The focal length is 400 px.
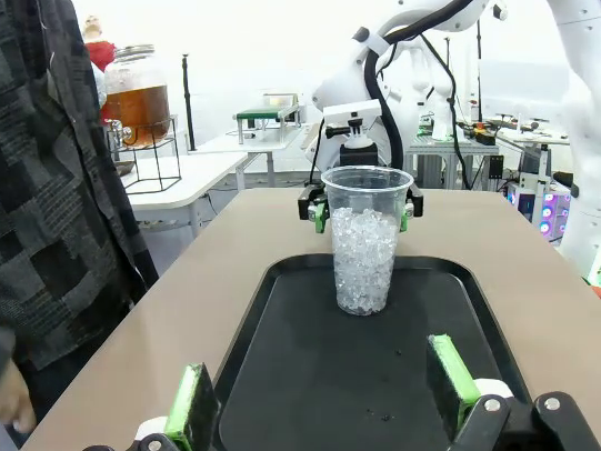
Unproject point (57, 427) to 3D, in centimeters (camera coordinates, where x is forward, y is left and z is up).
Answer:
(27.0, 21.2, -16.9)

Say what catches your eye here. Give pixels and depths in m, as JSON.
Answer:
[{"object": "cup", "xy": [367, 241], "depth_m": 0.386}]

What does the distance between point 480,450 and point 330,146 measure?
1.673 feet

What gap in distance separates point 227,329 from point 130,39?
4.278 metres

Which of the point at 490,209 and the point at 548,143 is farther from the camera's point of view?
the point at 548,143

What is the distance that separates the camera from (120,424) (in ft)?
0.924

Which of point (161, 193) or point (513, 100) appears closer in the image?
point (161, 193)

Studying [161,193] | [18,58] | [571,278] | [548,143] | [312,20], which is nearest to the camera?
[18,58]

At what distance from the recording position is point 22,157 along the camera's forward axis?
0.349 metres

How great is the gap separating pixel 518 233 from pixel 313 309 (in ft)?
1.344

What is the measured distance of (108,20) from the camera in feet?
12.010

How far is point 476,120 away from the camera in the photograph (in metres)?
2.787

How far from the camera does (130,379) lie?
33.6cm

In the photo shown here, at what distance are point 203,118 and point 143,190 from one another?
3137 mm

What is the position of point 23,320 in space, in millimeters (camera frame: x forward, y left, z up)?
(350, 297, -97)

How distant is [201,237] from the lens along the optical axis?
2.148ft

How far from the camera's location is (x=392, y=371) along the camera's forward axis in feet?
1.113

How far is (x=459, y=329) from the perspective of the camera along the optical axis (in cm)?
39.1
